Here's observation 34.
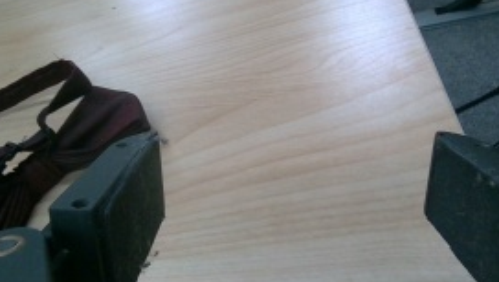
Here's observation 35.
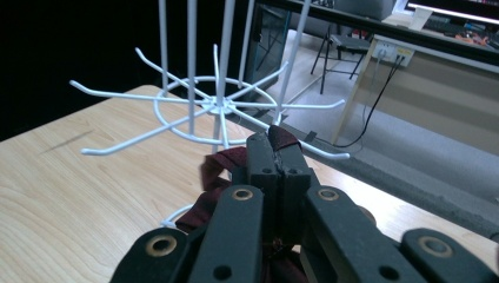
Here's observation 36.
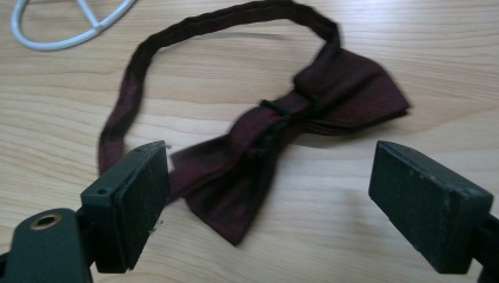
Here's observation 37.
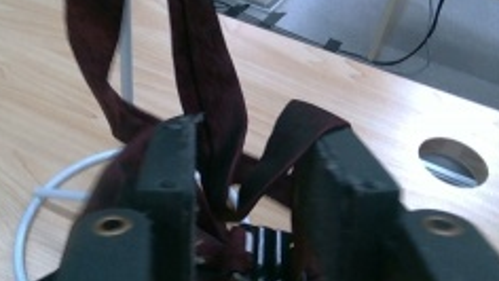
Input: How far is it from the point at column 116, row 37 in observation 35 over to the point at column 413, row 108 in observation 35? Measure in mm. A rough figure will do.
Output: 1420 millimeters
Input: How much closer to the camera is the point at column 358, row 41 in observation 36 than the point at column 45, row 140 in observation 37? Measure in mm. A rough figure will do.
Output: 158 millimeters
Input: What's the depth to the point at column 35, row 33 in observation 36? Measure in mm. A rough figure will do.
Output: 226 millimeters
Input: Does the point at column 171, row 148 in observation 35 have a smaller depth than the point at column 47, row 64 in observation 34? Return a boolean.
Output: false
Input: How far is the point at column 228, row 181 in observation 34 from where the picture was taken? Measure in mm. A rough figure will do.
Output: 174 millimeters
